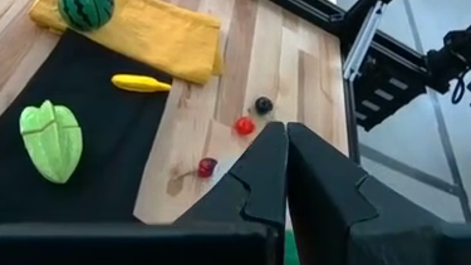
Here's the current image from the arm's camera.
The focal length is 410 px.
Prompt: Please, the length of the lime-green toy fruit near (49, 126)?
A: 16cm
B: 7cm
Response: B

